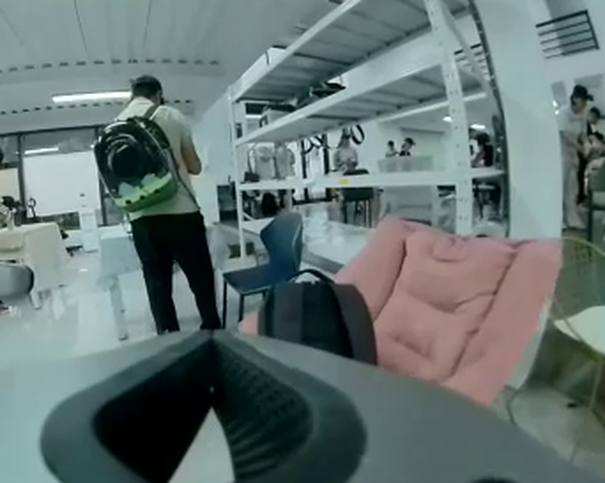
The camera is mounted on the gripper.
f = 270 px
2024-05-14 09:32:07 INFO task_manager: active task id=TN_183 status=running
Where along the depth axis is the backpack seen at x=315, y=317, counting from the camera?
Close to 0.69 m.
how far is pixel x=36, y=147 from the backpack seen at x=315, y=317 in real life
About 5.34 m, straight-line.
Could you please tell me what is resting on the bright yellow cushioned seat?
The cushioned seat is actually pink, and a dark bag appears to be resting on it.
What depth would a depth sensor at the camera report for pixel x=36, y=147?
2.89 m.
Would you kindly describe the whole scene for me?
This is a bright indoor room with metal shelving, tables and assorted seating. A person stands with their back to the camera, and several other people are in the background. Part of a grey and black device fills the bottom of the view.
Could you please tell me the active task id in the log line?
TN_183
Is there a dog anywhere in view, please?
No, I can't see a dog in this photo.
